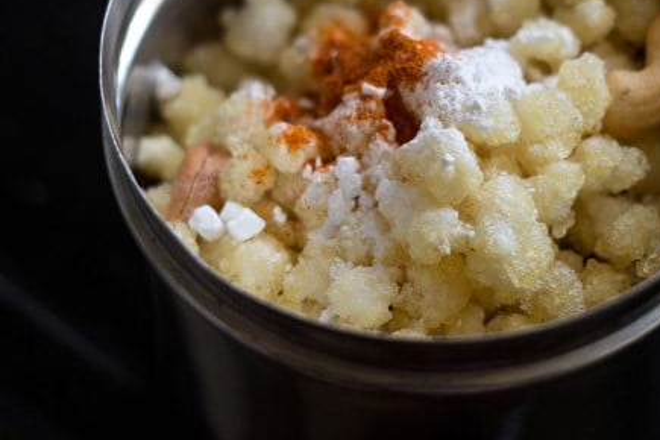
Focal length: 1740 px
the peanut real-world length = 1.5 cm
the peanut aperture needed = 0.8 cm
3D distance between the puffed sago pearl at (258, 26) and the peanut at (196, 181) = 4.0 cm
